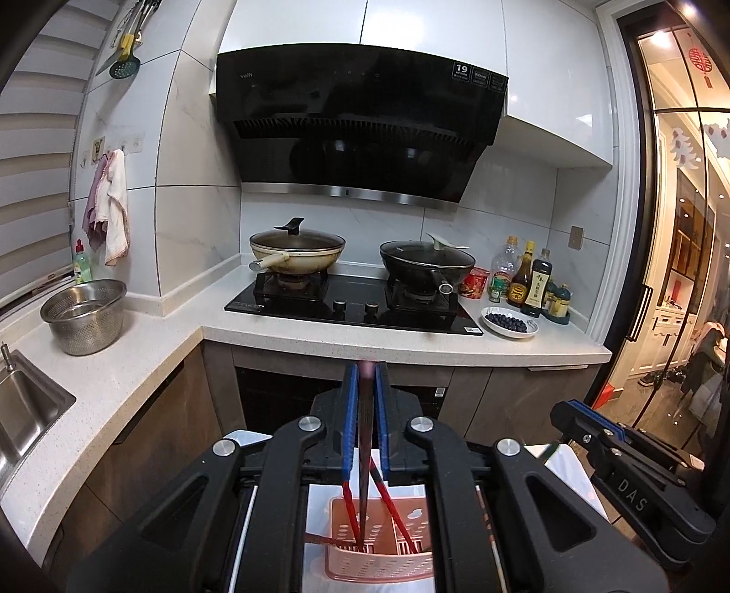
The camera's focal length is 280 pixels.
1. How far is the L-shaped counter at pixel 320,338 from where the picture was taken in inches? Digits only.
26.8
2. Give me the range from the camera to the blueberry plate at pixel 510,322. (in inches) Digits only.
32.7
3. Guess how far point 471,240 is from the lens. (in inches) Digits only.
46.4
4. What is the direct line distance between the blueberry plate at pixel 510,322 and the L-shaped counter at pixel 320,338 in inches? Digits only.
23.8
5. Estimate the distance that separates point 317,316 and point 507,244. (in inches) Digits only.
34.9
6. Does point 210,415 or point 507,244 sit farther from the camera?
point 507,244
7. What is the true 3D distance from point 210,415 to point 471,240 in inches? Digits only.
48.5
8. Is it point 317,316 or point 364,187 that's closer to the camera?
point 317,316
